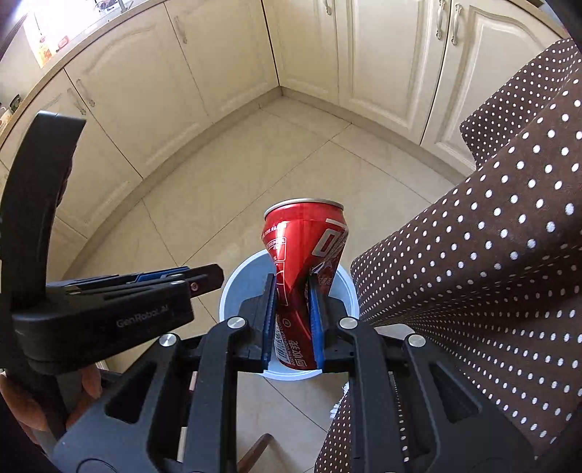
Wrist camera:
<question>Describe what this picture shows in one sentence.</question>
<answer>A black gripper holds a crumpled red can above a round, pale blue object on a tiled floor, with white cabinets behind and a dark dotted cloth on the right.</answer>
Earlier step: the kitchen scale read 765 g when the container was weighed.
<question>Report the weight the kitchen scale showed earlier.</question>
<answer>765 g</answer>
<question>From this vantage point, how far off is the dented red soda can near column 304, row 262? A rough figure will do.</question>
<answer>approx. 118 millimetres</answer>
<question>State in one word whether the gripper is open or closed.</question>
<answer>Closed</answer>
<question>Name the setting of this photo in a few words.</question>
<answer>A tiled room with white cabinets</answer>
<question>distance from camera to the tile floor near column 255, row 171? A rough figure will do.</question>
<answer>approx. 881 millimetres</answer>
